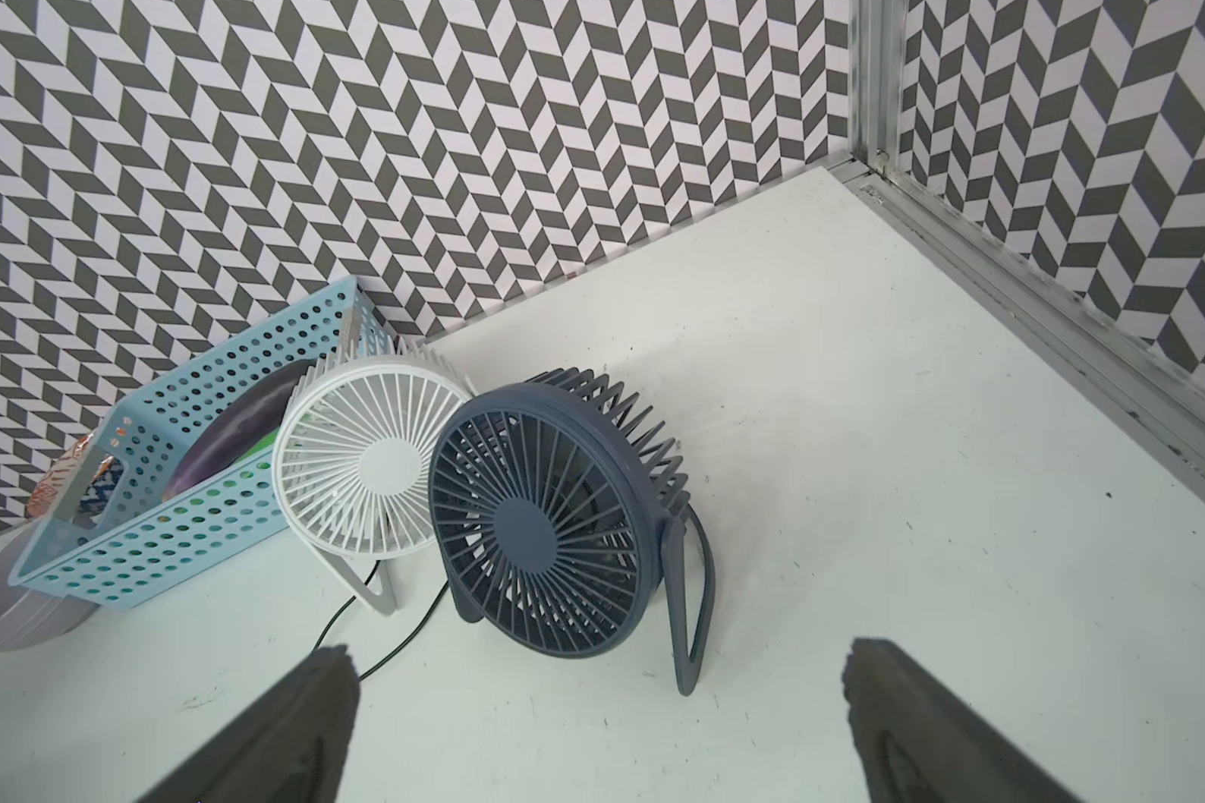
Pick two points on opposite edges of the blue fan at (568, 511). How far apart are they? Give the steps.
Real size ≈ 16.9 cm
Opposite edges: (430, 471), (711, 554)
Size in pixels = sqrt((711 - 430)^2 + (554 - 471)^2) = 293 px
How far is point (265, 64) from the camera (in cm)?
40.8
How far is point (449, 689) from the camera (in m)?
0.300
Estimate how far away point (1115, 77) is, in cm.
29.6
